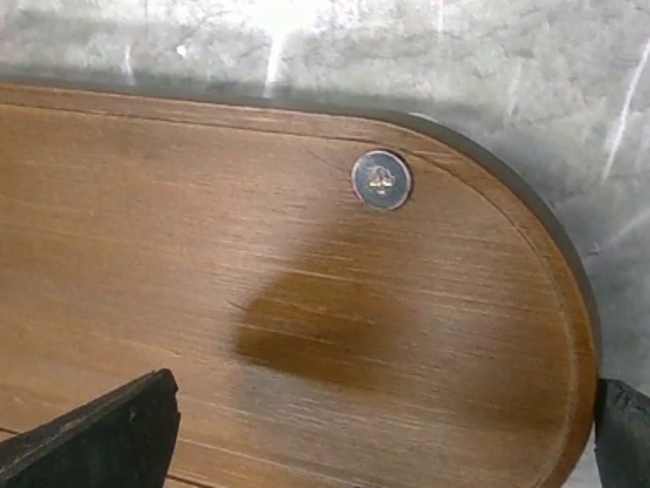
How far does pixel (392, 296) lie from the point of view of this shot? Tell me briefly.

Roughly 142 mm.

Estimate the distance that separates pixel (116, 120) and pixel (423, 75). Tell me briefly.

Roughly 65 mm.

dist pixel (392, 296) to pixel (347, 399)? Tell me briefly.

About 28 mm, straight-line.

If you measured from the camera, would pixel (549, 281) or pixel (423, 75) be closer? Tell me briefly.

Pixel (549, 281) is the nearer one.

